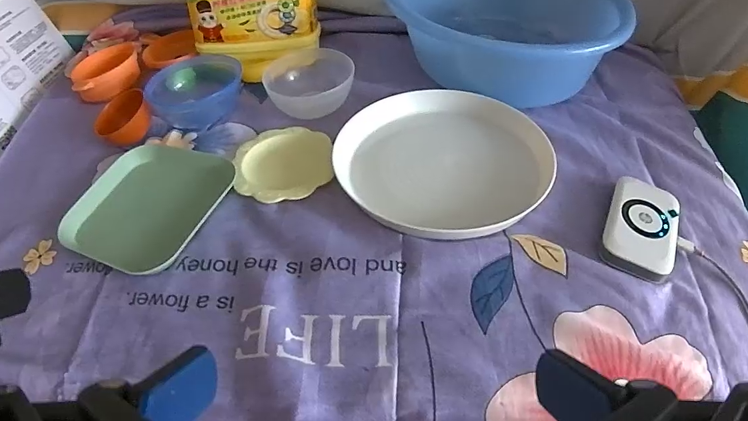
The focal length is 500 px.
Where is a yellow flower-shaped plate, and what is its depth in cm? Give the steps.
Position in the image: (283, 161)
Edge pixels: (234, 167), (330, 163)
Apparent span = √((330 - 234)² + (167 - 163)²) = 96 px
Physical span ≈ 8.7 cm
Distance = focal length × physical span / apparent span = 500 × 8.7 / 96 = 45.3 cm
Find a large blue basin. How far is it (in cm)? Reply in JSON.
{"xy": [510, 20], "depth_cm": 59.3}
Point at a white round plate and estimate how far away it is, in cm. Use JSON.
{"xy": [447, 163], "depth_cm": 43.0}
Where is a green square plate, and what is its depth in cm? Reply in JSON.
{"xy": [150, 207], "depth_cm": 41.1}
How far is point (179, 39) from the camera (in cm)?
60.0
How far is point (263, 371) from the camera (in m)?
0.300
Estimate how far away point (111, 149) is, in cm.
47.7
